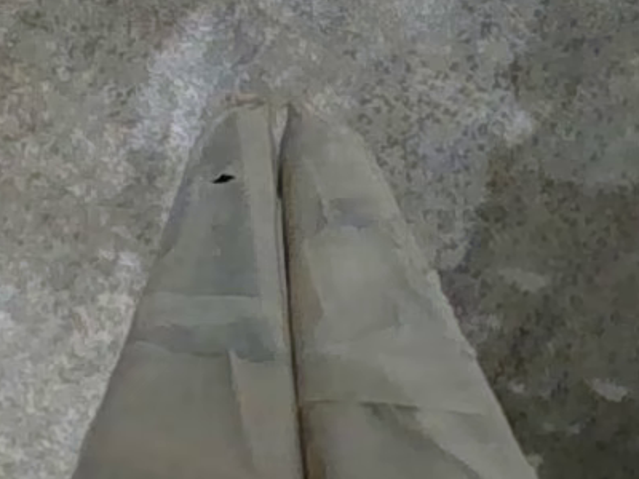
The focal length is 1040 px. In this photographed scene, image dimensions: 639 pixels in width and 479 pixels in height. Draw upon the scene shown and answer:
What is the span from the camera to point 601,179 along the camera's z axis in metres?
0.53

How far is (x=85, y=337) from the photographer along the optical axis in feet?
1.73

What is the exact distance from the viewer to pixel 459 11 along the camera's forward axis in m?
0.51

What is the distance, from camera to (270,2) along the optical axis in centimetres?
50.0

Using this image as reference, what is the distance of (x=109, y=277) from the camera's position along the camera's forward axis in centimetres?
52.0

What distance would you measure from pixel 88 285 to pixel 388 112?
17.5 centimetres

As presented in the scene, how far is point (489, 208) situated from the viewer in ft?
1.75

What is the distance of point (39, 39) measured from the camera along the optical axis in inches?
19.37

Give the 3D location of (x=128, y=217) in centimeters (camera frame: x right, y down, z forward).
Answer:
(-9.8, -1.1, 51.5)

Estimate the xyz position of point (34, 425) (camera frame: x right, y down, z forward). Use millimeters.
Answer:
(-152, 99, 533)

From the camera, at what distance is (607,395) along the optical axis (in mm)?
559

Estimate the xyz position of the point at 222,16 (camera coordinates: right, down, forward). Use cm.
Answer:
(-4.9, -10.9, 49.9)

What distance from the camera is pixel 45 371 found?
528 mm
